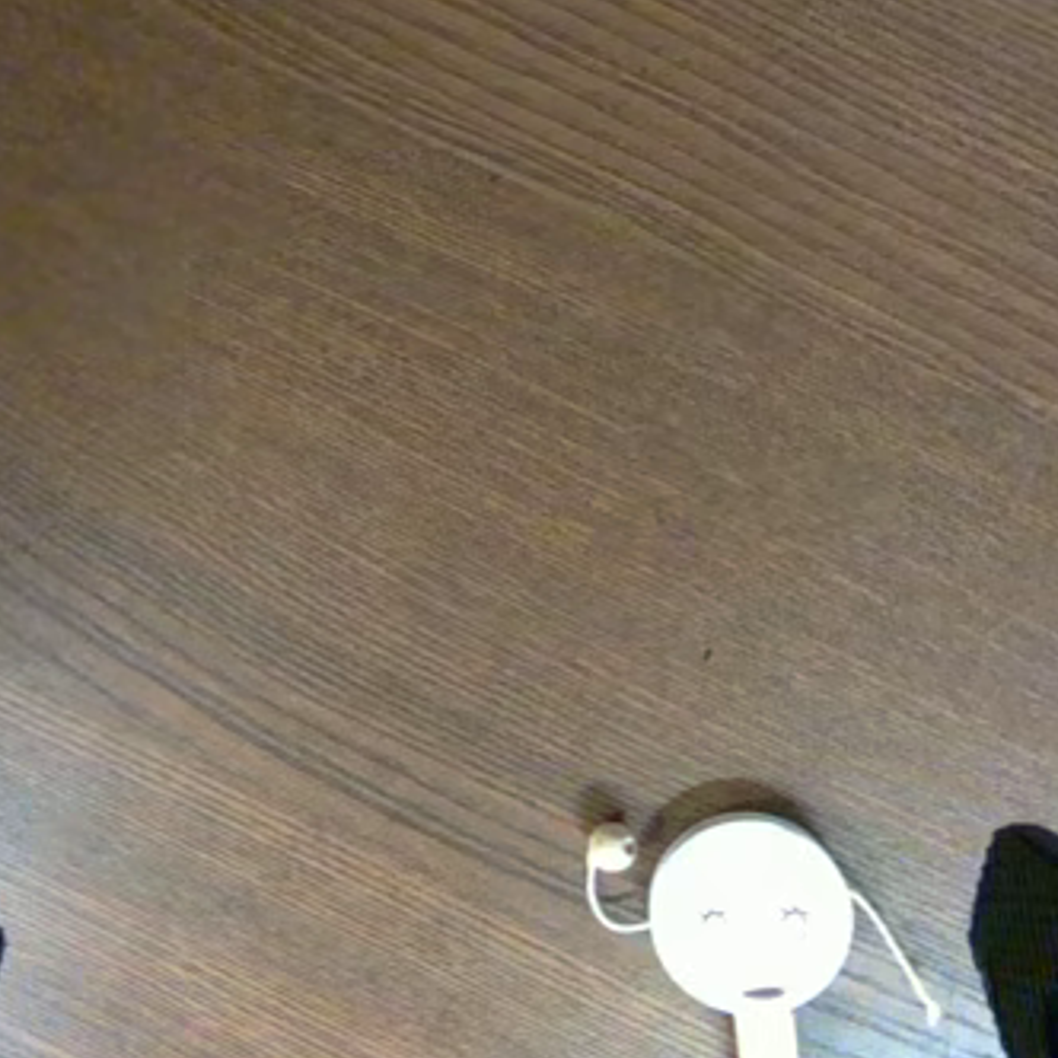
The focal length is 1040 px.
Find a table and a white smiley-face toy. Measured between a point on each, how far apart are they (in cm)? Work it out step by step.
Table: at (425, 326), depth ≈ 26.3 cm
White smiley-face toy: at (753, 909), depth ≈ 25.9 cm
Offset across the image ≈ 16.8 cm
Depth offset = 26.3 − 25.9 = 0.4 cm
Total distance = √(offset across the image² + depth offset²) = √(16.8² + 0.4²) = 16.8 cm
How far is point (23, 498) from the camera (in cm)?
27.4
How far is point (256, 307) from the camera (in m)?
0.266
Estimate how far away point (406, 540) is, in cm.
26.8
